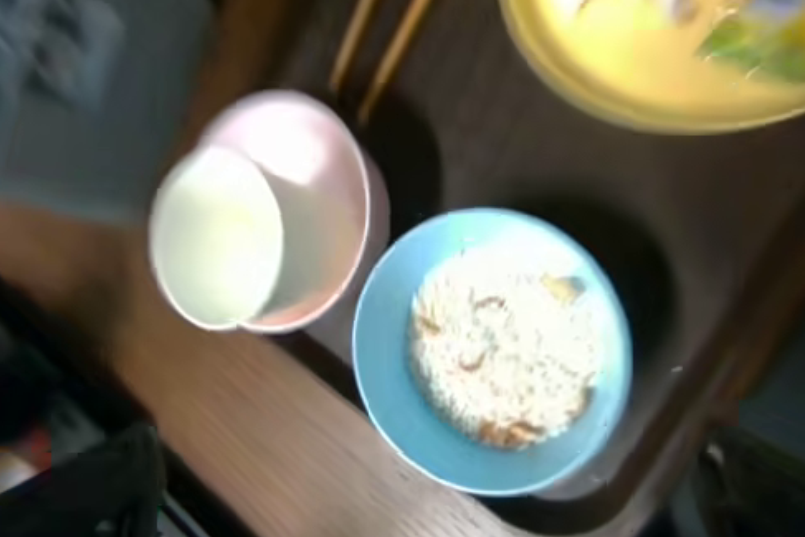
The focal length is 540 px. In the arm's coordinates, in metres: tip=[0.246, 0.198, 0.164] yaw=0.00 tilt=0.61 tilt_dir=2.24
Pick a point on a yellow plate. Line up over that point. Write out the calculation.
Yellow plate: at (614, 58)
Where the gripper would land: (560, 360)
Offset right in the picture ≈ 0.024 m
Offset up in the picture ≈ 0.138 m
Picture right, in the arm's axes = (cos(yaw), sin(yaw)) = (cos(0.00), sin(0.00)) = (1.000, 0.000)
Picture up, in the arm's axes = (-sin(yaw), cos(yaw)) = (0.000, 1.000)
Move = offset right × picture right + offset up × picture up = 0.024 × (1.000, 0.000) + 0.138 × (0.000, 1.000) = (0.024, 0.138) m
New position = tip + move = (0.246, 0.198) + (0.024, 0.138) = (0.270, 0.336) m
Distance to move = √(0.024² + 0.138²) = 0.140 m
Lined up before the move (within 0.02 m)? 0.140 ≥ 0.02, so no
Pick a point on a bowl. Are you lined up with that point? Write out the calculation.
Bowl: at (485, 471)
Where the gripper would land: (560, 360)
Offset right in the picture ≈ -0.029 m
Offset up in the picture ≈ -0.047 m
Picture right, in the arm's axes = (cos(yaw), sin(yaw)) = (cos(0.00), sin(0.00)) = (1.000, 0.000)
Picture up, in the arm's axes = (-sin(yaw), cos(yaw)) = (0.000, 1.000)
Move = offset right × picture right + offset up × picture up = -0.029 × (1.000, 0.000) + (-0.047) × (0.000, 1.000) = (-0.029, -0.047) m
New position = tip + move = (0.246, 0.198) + (-0.029, -0.047) = (0.217, 0.151) m
Distance to move = √((-0.029)² + (-0.047)²) = 0.055 m
Lined up (within 0.02 m)? 0.055 ≥ 0.02, so no
